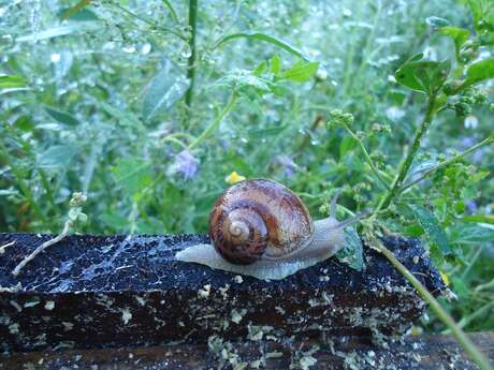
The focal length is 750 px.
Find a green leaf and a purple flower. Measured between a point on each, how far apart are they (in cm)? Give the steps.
Green leaf: pixel (264, 40), depth ≈ 43.4 cm
Purple flower: pixel (186, 164), depth ≈ 45.5 cm
Offset in the image plane ≈ 8.5 cm
Depth offset = 45.5 - 43.4 = 2.1 cm
Total distance = √(offset in the image plane² + depth offset²) = √(8.5² + 2.1²) = 8.8 cm
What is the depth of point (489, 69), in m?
0.369
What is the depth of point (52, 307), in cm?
38.2
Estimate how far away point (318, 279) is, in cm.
40.8
